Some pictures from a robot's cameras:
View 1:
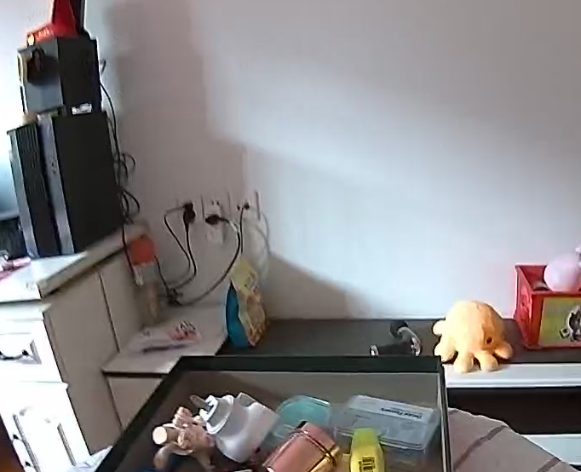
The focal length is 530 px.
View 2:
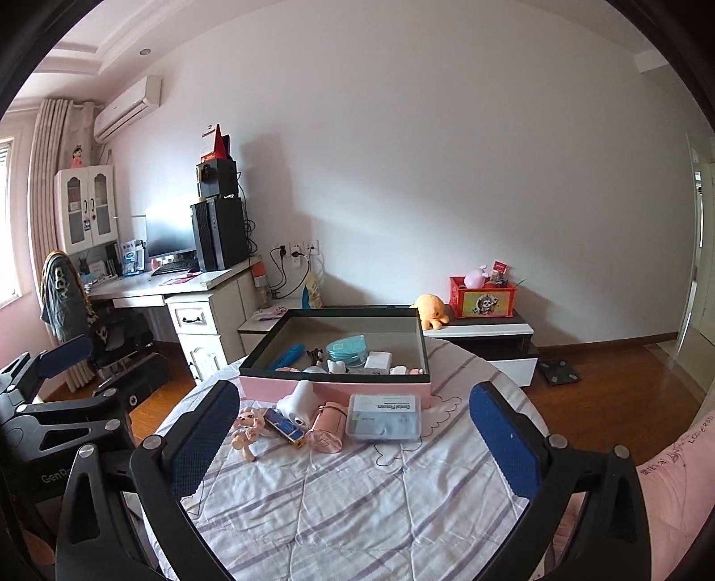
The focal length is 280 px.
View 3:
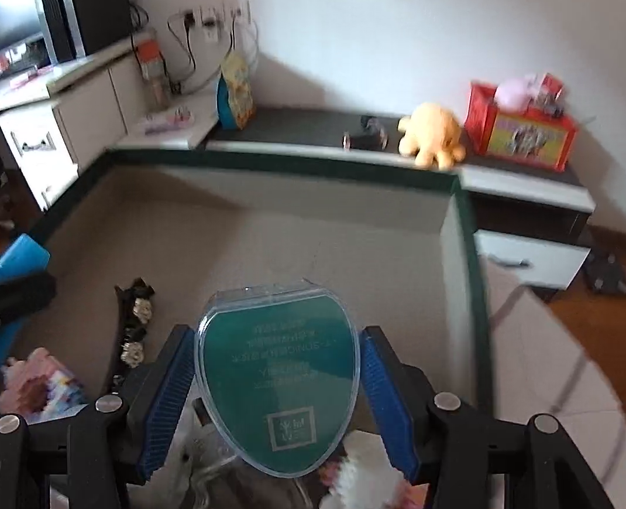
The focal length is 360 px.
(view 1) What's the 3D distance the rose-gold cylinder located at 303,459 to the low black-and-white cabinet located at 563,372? 0.96m
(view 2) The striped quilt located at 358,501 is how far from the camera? 0.23m
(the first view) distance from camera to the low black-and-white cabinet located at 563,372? 1.09m
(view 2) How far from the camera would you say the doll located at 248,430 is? 0.29m
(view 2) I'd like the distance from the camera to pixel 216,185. 1.18m
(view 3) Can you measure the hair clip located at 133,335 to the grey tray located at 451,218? 0.21m
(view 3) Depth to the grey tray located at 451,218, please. 0.23m
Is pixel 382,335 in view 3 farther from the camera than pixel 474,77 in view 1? no
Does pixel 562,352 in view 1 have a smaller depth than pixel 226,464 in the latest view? no
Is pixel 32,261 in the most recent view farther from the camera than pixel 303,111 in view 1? no
